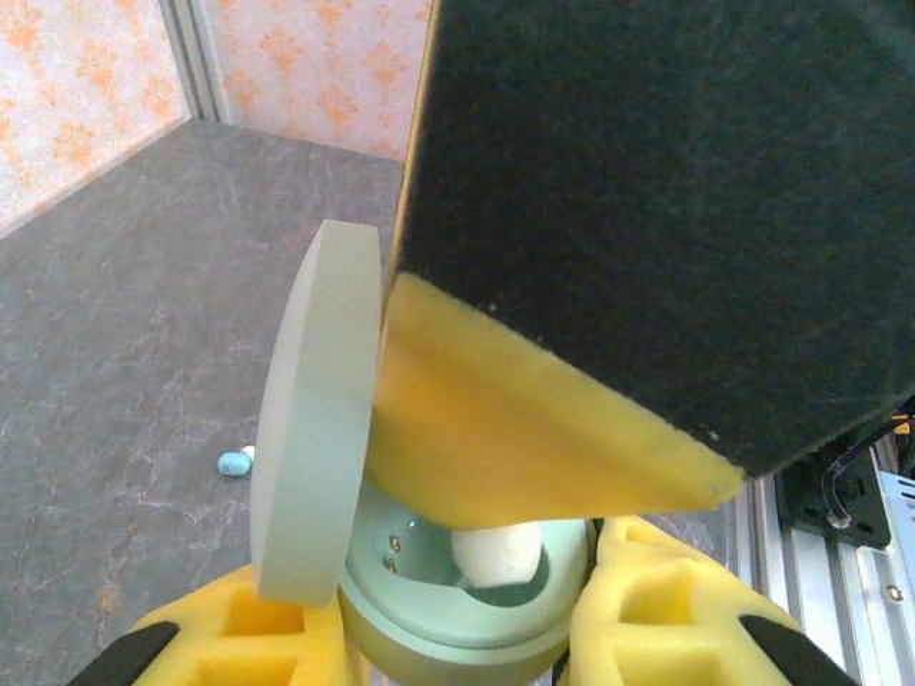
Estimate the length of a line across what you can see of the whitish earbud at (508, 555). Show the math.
True size: about 1.2 cm
Edges: (454, 561), (540, 552)
Apparent size = sqrt((540 - 454)^2 + (561 - 552)^2) = 86 px
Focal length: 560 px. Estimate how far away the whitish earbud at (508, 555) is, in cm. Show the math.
Depth = focal length * true size / apparent size = 560 * 1.2 / 86 = 7.8 cm
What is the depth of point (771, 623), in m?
0.061
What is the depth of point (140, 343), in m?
0.472
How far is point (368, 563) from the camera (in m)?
0.077
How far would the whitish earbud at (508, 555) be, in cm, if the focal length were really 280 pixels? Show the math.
Depth = focal length * true size / apparent size = 280 * 1.2 / 86 = 3.9 cm
